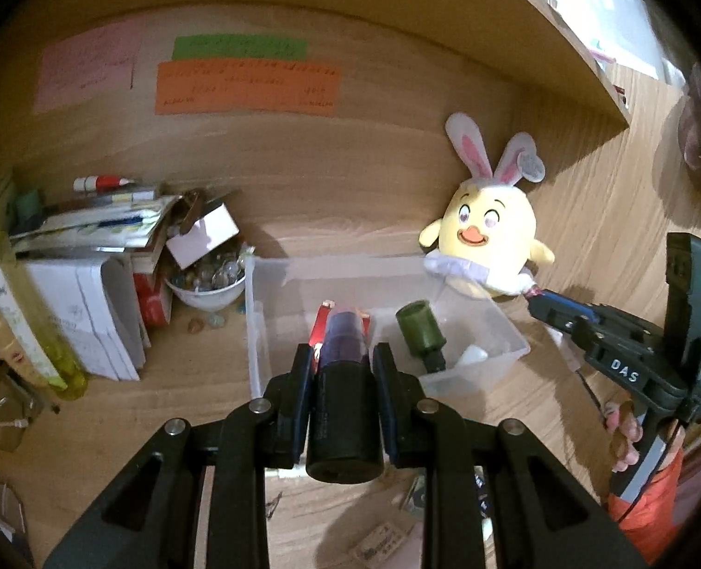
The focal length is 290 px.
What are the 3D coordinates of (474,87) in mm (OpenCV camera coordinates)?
(189, -295, 323)

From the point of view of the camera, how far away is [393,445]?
0.068 meters

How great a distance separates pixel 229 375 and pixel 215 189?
0.209 meters

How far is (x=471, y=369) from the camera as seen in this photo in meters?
0.213

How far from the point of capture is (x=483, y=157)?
0.359m

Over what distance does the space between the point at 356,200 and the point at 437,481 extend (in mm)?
369

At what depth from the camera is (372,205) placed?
397 millimetres

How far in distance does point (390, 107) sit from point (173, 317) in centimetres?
36.8

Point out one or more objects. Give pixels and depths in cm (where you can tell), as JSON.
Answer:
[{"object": "purple cap", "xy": [342, 339], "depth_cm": 11.7}, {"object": "yellow plush chick", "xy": [487, 240], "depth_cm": 34.8}, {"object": "dark green bottle", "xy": [418, 328], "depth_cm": 27.6}, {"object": "red packet", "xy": [319, 325]}, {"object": "clear plastic bin", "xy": [507, 348]}, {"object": "yellow-green bottle", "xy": [17, 306]}]

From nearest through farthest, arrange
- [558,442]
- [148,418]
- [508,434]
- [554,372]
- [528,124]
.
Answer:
[508,434], [148,418], [558,442], [554,372], [528,124]

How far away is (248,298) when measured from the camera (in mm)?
222

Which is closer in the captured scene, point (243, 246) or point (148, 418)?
point (148, 418)

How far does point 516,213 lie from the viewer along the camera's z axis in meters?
0.334

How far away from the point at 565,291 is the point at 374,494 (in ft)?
1.266

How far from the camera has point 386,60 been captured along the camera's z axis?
0.874ft

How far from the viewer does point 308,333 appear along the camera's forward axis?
0.308 m

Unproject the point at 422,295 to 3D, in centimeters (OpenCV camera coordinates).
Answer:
(9.8, 1.5, 37.8)

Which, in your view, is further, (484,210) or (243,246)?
(484,210)
